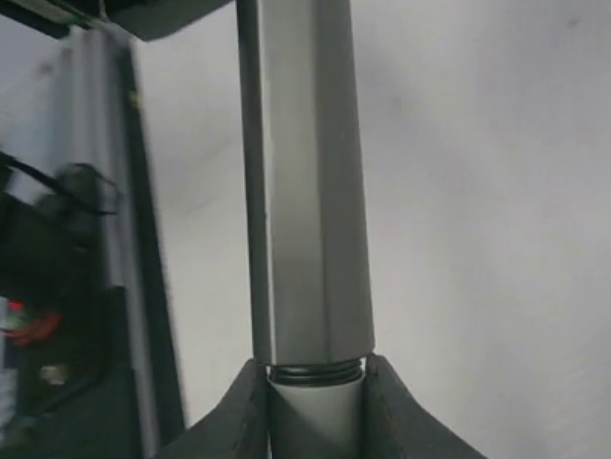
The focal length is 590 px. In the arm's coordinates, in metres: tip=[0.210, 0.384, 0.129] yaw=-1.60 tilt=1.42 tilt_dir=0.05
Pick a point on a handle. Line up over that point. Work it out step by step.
Handle: at (304, 155)
Where the gripper would land: (320, 363)
Error right in the image ~ 0.021 m, after correcting for the viewing angle (in raw pixels, the point is left of the landing spot)
Error up in the image ~ 0.025 m
Image right, in the arm's axes = (cos(yaw), sin(yaw)) = (cos(-1.60), sin(-1.60)) = (-0.029, -1.000)
Image up, in the arm's axes = (-sin(yaw), cos(yaw)) = (1.000, -0.029)
Move = error right * image right + error up * image up = 0.021 * (-0.029, -1.000) + 0.025 * (1.000, -0.029) = (0.024, -0.022) m
Goal = tip + move = (0.210, 0.384) + (0.024, -0.022) = (0.234, 0.362) m
Distance to move = sqrt(0.024**2 + (-0.022)**2) = 0.033 m
Lined up before moving (within 0.02 m)? 0.033 >= 0.02, so no
